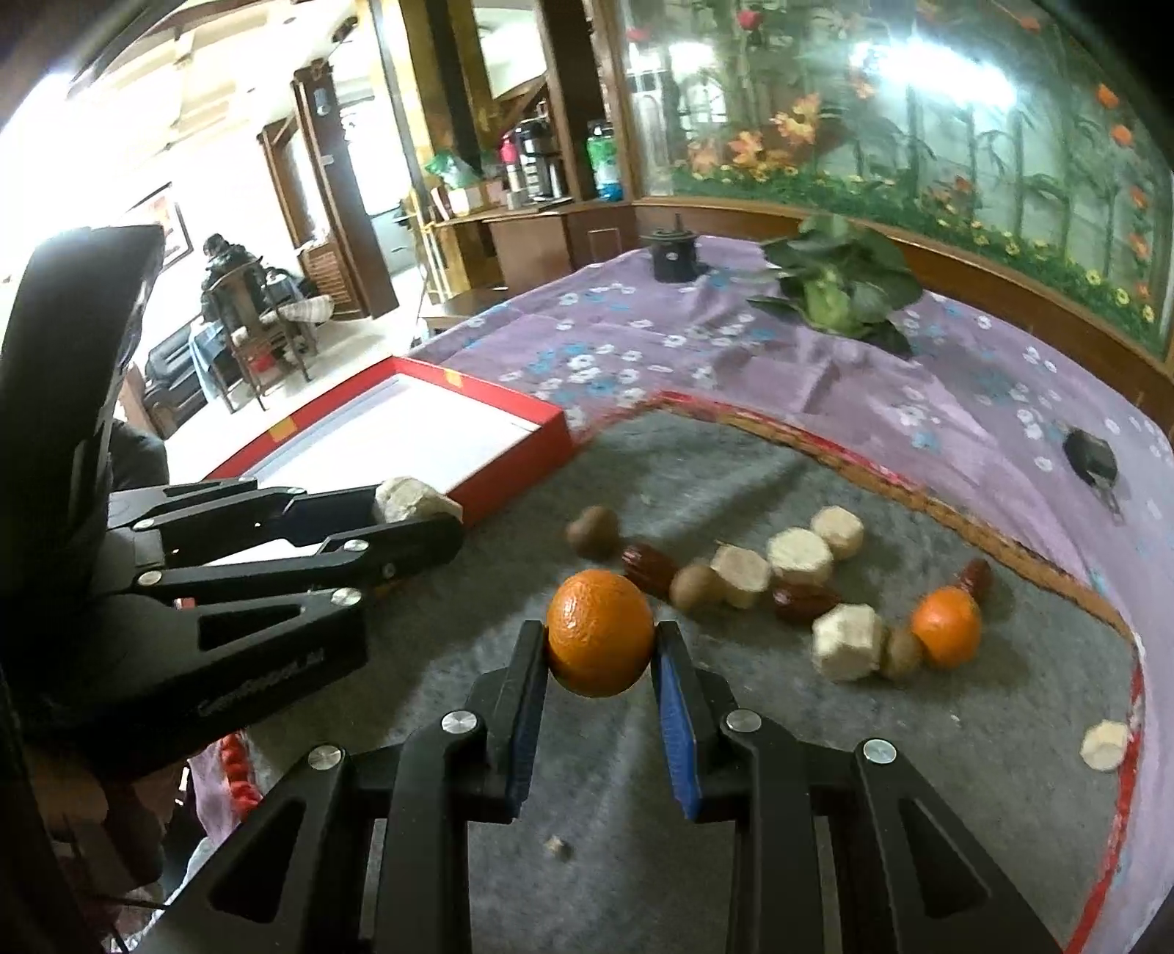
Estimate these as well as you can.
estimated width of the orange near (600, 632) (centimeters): 2.7
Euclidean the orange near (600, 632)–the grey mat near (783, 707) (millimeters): 100
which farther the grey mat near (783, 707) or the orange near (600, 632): grey mat
